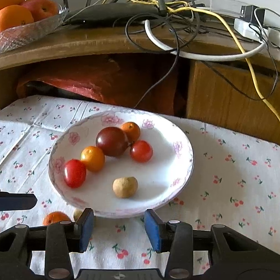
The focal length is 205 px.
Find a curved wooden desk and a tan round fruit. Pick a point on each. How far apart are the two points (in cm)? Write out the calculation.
Curved wooden desk: at (91, 44), depth ≈ 25.3 cm
Tan round fruit: at (124, 187), depth ≈ 22.2 cm
Gap in the image plane ≈ 20.1 cm
Depth gap = 25.3 - 22.2 = 3.1 cm
Distance = √(gap in the image plane² + depth gap²) = √(20.1² + 3.1²) = 20.3 cm
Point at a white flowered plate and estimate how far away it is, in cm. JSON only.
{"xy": [164, 162], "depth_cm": 26.6}
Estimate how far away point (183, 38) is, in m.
0.23
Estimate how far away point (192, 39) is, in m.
0.23
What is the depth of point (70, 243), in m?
0.09
